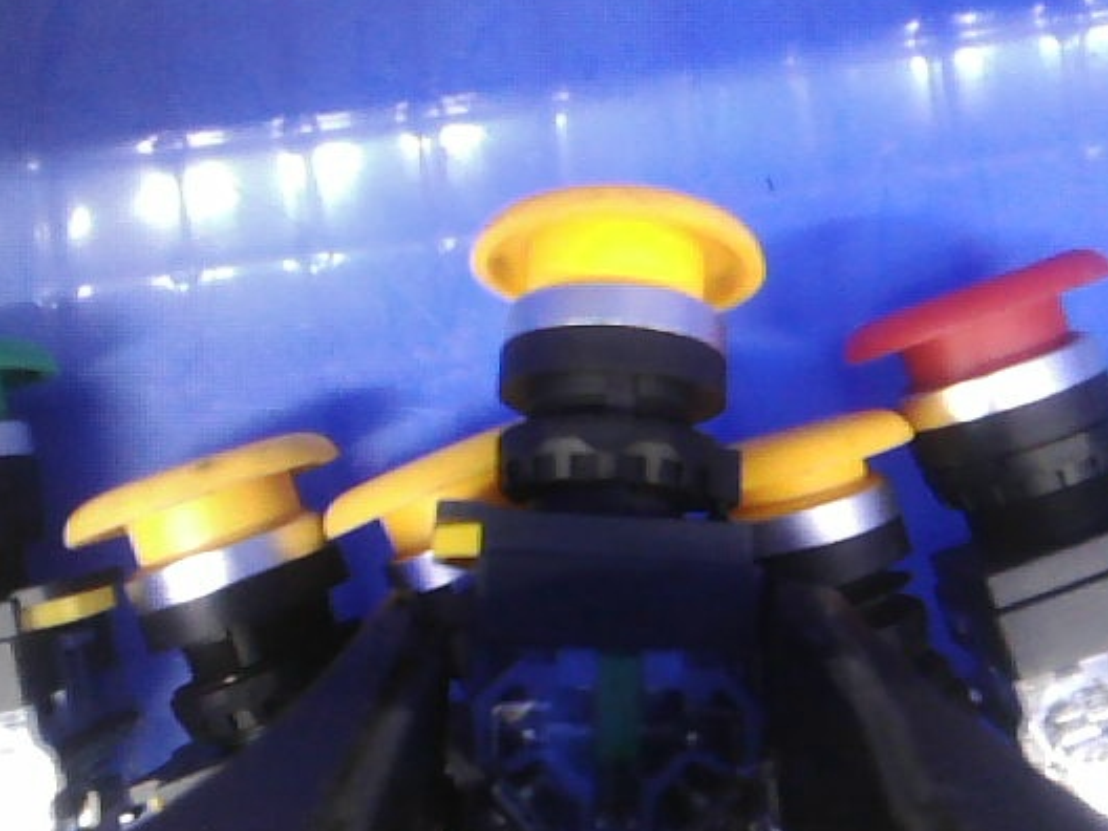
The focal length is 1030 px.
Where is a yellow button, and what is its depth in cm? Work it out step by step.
Position in the image: (655, 236)
Opposite edges: (482, 236), (761, 250)
Size in the image = √((761 - 482)² + (250 - 236)²) = 279 px
Actual size ≈ 3.5 cm
Depth = focal length · actual size / size in the image = 1030 · 3.5 / 279 = 12.9 cm
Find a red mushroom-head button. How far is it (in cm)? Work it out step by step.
Position in the image: (964, 334)
Opposite edges: (970, 285), (999, 366)
Size in the image = √((999 - 970)² + (366 - 285)²) = 86 px
Actual size ≈ 1.2 cm
Depth = focal length · actual size / size in the image = 1030 · 1.2 / 86 = 14.4 cm
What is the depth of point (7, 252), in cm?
17.1
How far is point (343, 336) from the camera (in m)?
0.170
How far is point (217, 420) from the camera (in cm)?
17.0
